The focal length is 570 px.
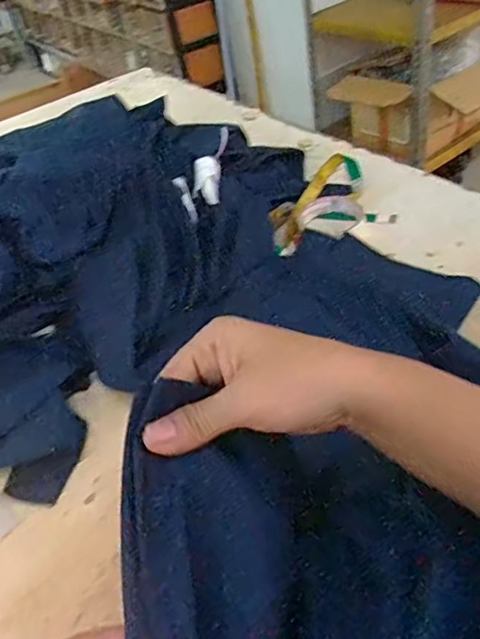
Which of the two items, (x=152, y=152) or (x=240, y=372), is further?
(x=152, y=152)

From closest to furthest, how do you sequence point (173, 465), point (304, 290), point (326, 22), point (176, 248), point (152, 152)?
point (173, 465) → point (304, 290) → point (176, 248) → point (152, 152) → point (326, 22)

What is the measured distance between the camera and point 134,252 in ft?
2.094

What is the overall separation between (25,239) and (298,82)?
1683 millimetres

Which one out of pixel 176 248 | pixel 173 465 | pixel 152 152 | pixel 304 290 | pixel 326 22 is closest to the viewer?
pixel 173 465

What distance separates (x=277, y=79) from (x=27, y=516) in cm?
198.7

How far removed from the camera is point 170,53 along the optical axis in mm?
2278

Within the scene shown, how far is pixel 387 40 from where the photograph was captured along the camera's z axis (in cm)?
160.2

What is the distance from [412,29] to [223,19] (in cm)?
93.4

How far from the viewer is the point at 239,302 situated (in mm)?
594

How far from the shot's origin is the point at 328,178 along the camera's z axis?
2.503ft

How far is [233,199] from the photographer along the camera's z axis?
72.9cm

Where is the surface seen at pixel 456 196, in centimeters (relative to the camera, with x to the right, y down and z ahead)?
(28.2, -16.0, 70.3)

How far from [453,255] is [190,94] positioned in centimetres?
70.5

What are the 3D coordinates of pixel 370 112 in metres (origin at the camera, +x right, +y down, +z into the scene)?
(0.451, -0.714, 1.856)

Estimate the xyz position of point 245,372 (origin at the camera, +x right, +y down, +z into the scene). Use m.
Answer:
(0.003, 0.025, 0.281)

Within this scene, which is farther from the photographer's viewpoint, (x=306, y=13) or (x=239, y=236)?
(x=306, y=13)

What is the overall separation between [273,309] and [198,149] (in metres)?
0.286

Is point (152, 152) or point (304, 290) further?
point (152, 152)

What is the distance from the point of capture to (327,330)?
537 millimetres

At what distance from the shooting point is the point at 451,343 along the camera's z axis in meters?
0.470

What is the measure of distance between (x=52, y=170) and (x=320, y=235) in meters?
0.332

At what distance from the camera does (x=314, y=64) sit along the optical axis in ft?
6.361
